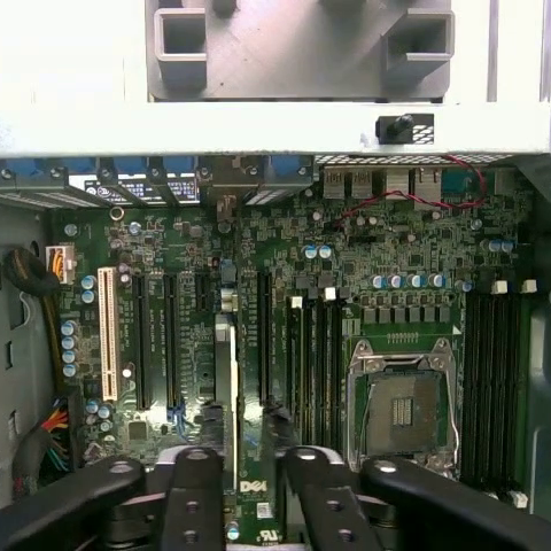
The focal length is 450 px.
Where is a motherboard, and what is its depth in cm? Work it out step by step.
Pixel: (318, 309)
Endpoints: (78, 390), (526, 317)
Apparent size = sqrt((526 - 78)^2 + (390 - 317)^2) = 454 px
Physical size ≈ 30.9 cm
Distance = focal length * physical size / apparent size = 450 * 30.9 / 454 = 30.6 cm
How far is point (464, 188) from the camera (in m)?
0.299
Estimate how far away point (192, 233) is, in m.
0.296
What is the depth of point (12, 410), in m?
0.243
